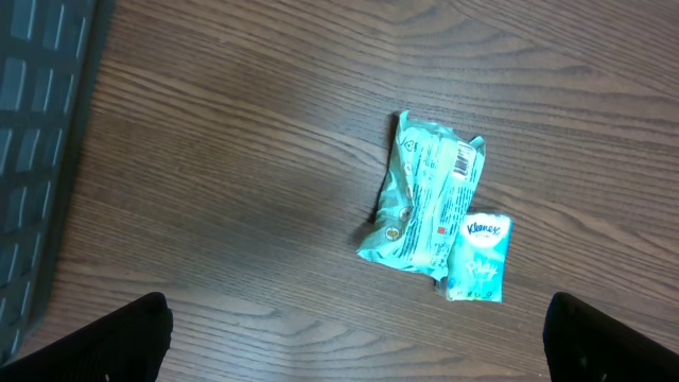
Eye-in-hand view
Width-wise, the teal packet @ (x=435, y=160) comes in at 7 centimetres.
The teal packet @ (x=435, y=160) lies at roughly 27 centimetres from the camera.
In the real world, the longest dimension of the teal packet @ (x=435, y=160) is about 12 centimetres.
